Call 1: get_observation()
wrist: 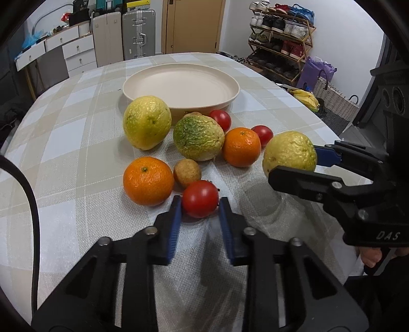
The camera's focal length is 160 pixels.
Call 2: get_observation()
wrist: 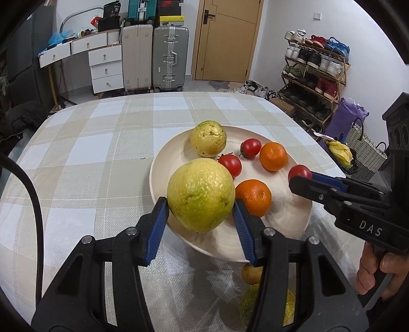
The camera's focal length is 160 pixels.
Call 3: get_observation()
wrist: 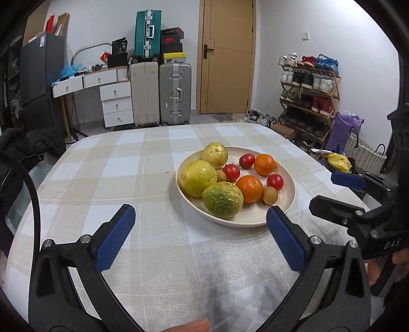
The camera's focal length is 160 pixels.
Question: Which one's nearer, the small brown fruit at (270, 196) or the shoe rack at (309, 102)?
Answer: The small brown fruit

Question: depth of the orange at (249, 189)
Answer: About 0.203 m

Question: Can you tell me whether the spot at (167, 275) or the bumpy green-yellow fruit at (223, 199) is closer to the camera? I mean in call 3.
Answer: The spot at (167, 275)

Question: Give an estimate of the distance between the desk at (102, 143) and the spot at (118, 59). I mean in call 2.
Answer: About 1.448 m

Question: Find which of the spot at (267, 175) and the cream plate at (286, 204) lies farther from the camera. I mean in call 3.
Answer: The spot at (267, 175)

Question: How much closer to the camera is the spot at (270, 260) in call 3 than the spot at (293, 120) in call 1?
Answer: 0.105 m

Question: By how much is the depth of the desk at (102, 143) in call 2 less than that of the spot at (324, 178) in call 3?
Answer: 0.059 m

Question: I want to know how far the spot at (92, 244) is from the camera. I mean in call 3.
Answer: About 0.058 m

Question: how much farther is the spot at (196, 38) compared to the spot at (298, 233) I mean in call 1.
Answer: About 1.723 m

